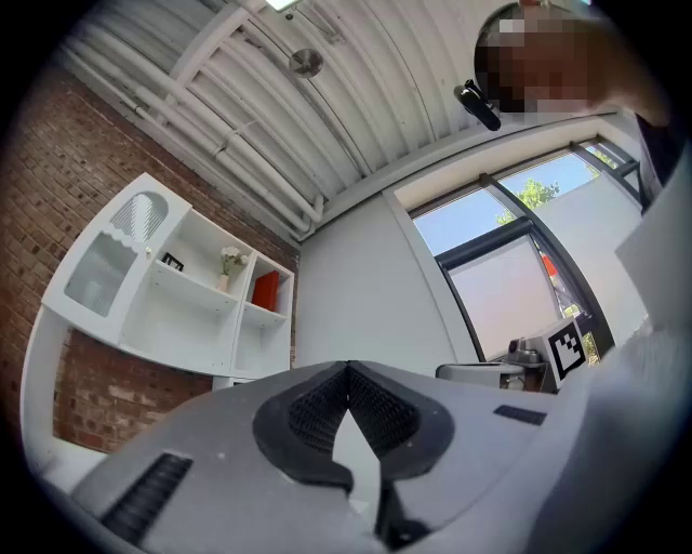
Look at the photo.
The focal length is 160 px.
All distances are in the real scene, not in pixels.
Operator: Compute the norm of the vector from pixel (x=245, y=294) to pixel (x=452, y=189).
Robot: 81.5 in
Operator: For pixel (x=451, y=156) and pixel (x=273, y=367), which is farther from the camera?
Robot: pixel (x=451, y=156)
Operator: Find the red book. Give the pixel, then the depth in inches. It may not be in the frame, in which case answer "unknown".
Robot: (x=265, y=291), 35.0 in
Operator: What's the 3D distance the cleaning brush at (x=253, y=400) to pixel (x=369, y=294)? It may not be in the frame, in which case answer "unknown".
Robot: unknown
